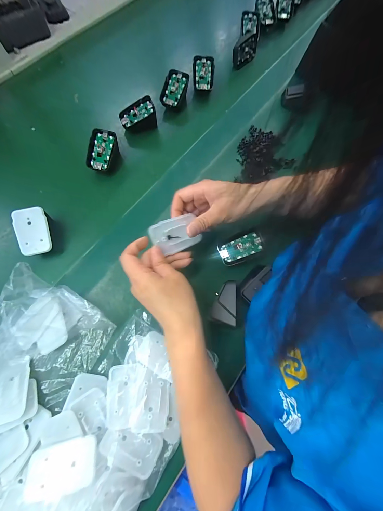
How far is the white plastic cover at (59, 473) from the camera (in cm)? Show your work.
Edge pixels: (23, 500), (94, 437)
Actual span ≈ 10.6 cm
Span in pixels = √((94 − 23)² + (500 − 437)²) = 95 px
Focal length ≈ 200 px
Distance from the camera = focal length × actual span ÷ span in pixels = 200 × 10.6 ÷ 95 = 22.3 cm
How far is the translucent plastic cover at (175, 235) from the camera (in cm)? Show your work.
Edge pixels: (147, 233), (195, 216)
Actual span ≈ 6.8 cm
Span in pixels = √((195 − 147)² + (233 − 216)²) = 51 px
Distance from the camera = focal length × actual span ÷ span in pixels = 200 × 6.8 ÷ 51 = 26.7 cm
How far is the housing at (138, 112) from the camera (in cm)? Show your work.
Edge pixels: (121, 124), (155, 110)
Actual span ≈ 7.2 cm
Span in pixels = √((155 − 121)² + (124 − 110)²) = 37 px
Distance from the camera = focal length × actual span ÷ span in pixels = 200 × 7.2 ÷ 37 = 38.9 cm
